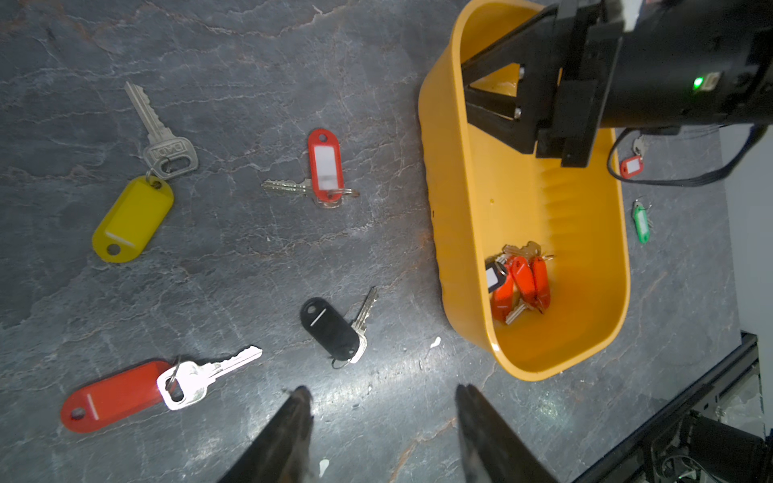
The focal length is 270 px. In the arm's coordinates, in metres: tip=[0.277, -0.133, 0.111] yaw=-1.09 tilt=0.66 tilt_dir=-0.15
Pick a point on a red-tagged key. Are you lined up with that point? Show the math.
Red-tagged key: at (122, 395)
Going straight down, the gripper lands at: (322, 329)
Gap right in the image ≈ -0.106 m
Gap up in the image ≈ -0.022 m
Image right, in the arm's axes = (cos(yaw), sin(yaw)) = (cos(-1.09), sin(-1.09)) = (0.462, -0.887)
Image up, in the arm's axes = (-sin(yaw), cos(yaw)) = (0.887, 0.462)
Move = gap right × image right + gap up × image up = -0.106 × (0.462, -0.887) + (-0.022) × (0.887, 0.462) = (-0.068, 0.084) m
New position = tip + move = (0.277, -0.133) + (-0.068, 0.084) = (0.209, -0.049) m
Length of the move = √((-0.068)² + 0.084²) = 0.108 m
Lined up (within 0.02 m)? 0.108 ≥ 0.02, so no
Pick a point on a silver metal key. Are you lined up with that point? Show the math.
Silver metal key: at (194, 378)
Going straight down, the gripper lands at: (322, 329)
Gap right in the image ≈ -0.074 m
Gap up in the image ≈ -0.019 m
Image right, in the arm's axes = (cos(yaw), sin(yaw)) = (cos(-1.09), sin(-1.09)) = (0.462, -0.887)
Image up, in the arm's axes = (-sin(yaw), cos(yaw)) = (0.887, 0.462)
Move = gap right × image right + gap up × image up = -0.074 × (0.462, -0.887) + (-0.019) × (0.887, 0.462) = (-0.051, 0.057) m
New position = tip + move = (0.277, -0.133) + (-0.051, 0.057) = (0.226, -0.076) m
Length of the move = √((-0.051)² + 0.057²) = 0.076 m
Lined up (within 0.02 m)? 0.076 ≥ 0.02, so no
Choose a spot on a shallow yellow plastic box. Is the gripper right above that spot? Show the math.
Shallow yellow plastic box: at (503, 197)
Going straight down, the gripper lands at: (322, 329)
Gap right in the image ≈ 0.172 m
Gap up in the image ≈ 0.101 m
Image right, in the arm's axes = (cos(yaw), sin(yaw)) = (cos(-1.09), sin(-1.09)) = (0.462, -0.887)
Image up, in the arm's axes = (-sin(yaw), cos(yaw)) = (0.887, 0.462)
Move = gap right × image right + gap up × image up = 0.172 × (0.462, -0.887) + 0.101 × (0.887, 0.462) = (0.169, -0.106) m
New position = tip + move = (0.277, -0.133) + (0.169, -0.106) = (0.446, -0.239) m
Length of the move = √(0.169² + (-0.106)²) = 0.199 m
Lined up (within 0.02 m)? 0.199 ≥ 0.02, so no
